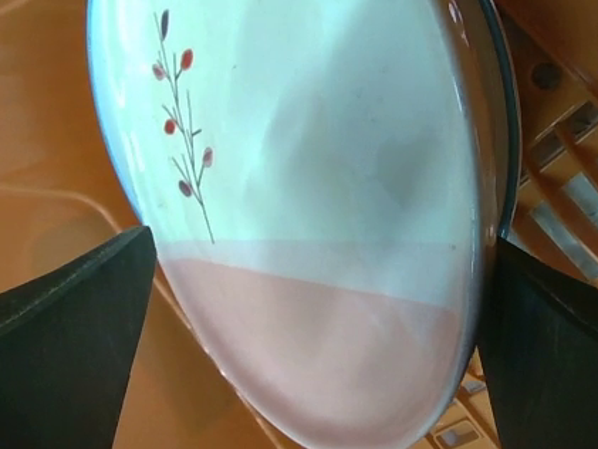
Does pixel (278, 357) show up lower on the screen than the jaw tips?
yes

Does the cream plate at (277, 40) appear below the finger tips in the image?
no

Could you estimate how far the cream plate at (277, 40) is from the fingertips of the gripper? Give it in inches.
2.2

